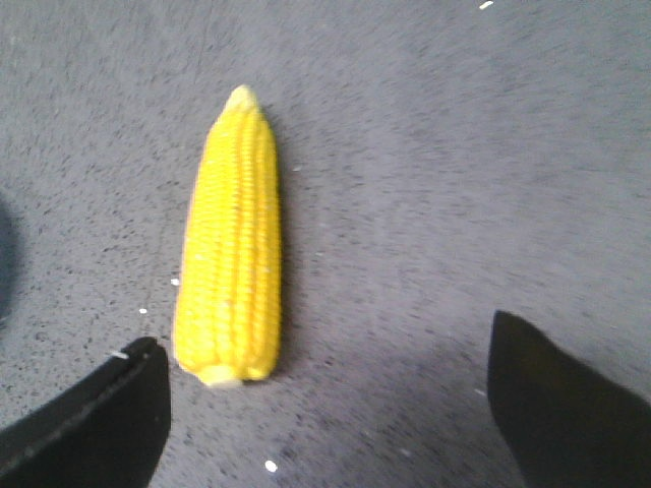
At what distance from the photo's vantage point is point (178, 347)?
23.0 centimetres

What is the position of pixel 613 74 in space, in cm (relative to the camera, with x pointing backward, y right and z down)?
(-34.9, 20.1, -10.9)

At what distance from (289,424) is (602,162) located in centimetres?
24.3

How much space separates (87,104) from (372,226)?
0.731 ft

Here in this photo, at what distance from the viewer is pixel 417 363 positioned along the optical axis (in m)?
0.257

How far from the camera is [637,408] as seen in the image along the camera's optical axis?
0.078 m

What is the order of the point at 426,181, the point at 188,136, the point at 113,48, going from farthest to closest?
the point at 113,48
the point at 188,136
the point at 426,181

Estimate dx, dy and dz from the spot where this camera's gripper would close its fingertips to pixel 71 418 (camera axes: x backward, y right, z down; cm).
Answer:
(3.7, -4.3, -0.2)

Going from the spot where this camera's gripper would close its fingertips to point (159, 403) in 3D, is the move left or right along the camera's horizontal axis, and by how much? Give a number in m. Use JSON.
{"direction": "left", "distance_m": 0.038}

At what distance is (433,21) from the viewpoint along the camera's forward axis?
0.385 metres

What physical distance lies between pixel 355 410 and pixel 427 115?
0.197 metres

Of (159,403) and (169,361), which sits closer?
(159,403)

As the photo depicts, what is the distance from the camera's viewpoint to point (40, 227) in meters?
0.309

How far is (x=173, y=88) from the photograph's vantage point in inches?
14.24

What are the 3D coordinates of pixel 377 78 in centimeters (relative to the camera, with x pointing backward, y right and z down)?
(-35.8, 4.0, -10.9)

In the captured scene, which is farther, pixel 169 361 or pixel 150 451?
pixel 169 361

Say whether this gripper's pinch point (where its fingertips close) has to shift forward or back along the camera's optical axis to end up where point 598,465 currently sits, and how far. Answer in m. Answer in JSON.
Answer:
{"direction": "back", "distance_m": 0.040}

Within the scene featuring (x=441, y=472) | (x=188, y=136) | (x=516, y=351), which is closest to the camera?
(x=516, y=351)

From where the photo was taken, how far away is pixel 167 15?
1.322 ft

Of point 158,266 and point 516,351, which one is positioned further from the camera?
point 158,266

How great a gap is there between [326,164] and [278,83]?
3.17 inches

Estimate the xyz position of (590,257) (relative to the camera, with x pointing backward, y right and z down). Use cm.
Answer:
(-28.2, 14.9, 1.4)

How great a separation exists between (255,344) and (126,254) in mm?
116

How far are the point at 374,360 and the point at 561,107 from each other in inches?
8.42

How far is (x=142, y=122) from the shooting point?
1.138ft

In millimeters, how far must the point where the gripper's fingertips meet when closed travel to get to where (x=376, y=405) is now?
144

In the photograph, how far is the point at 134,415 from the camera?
0.321ft
